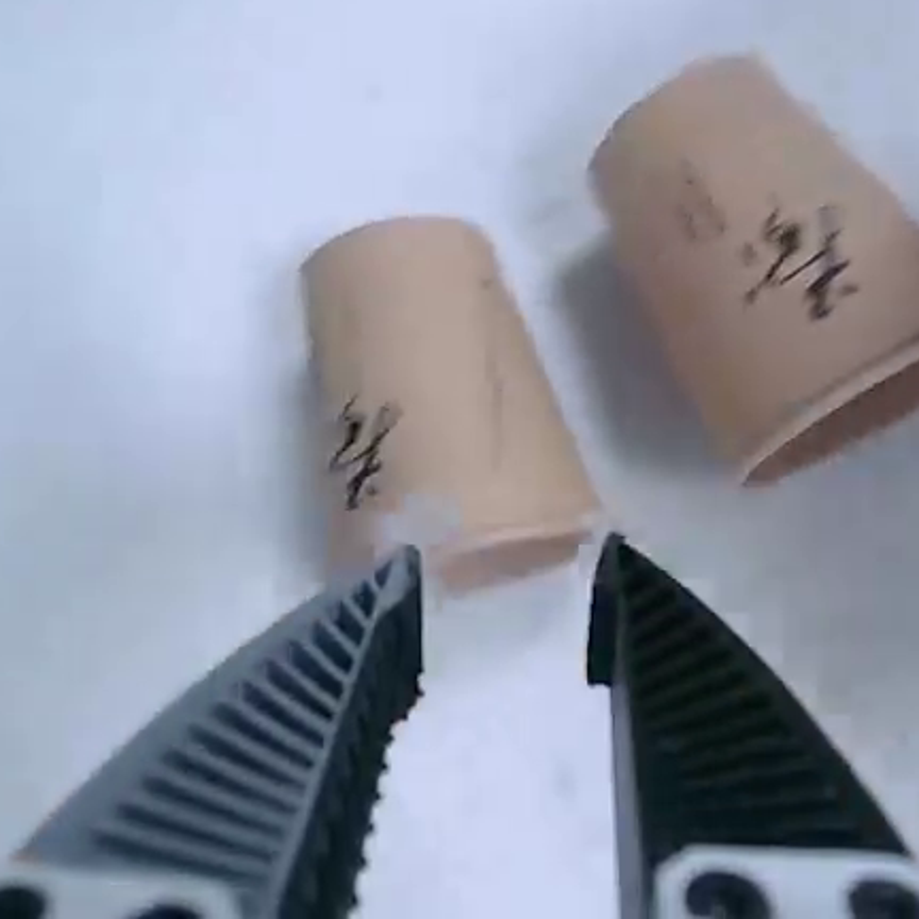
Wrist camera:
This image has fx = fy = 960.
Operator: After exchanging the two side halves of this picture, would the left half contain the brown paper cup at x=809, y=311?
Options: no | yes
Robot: yes
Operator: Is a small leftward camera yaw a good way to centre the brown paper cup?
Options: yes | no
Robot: no
